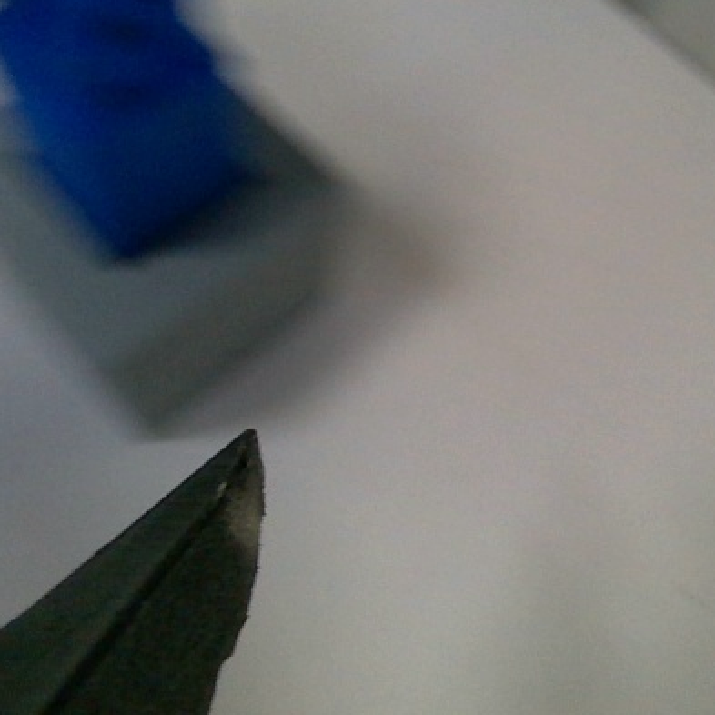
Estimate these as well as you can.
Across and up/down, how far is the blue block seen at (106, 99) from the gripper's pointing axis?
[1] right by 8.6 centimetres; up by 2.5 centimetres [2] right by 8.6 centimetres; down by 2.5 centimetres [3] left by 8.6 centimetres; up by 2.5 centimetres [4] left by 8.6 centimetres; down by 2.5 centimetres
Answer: [3]
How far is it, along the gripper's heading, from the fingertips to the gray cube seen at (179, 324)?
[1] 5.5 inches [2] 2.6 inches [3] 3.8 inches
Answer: [3]
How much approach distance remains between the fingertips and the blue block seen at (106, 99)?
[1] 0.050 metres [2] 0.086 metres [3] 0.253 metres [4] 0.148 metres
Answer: [2]
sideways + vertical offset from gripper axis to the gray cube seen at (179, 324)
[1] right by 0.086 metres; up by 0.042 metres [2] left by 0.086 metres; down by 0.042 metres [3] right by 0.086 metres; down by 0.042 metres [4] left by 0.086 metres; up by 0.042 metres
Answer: [2]
